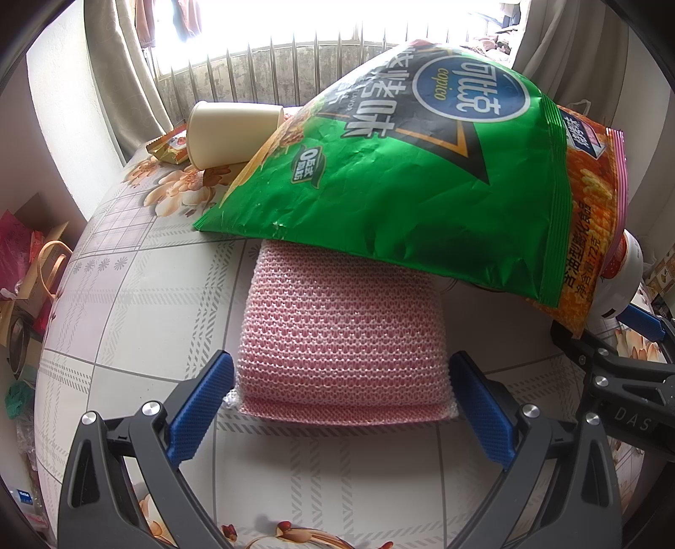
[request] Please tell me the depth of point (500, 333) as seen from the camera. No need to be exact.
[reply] ~5 inches
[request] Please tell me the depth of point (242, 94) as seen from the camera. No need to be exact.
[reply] ~58 inches
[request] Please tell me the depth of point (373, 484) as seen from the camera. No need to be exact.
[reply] ~3 inches
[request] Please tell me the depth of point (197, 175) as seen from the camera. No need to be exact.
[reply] ~10 inches
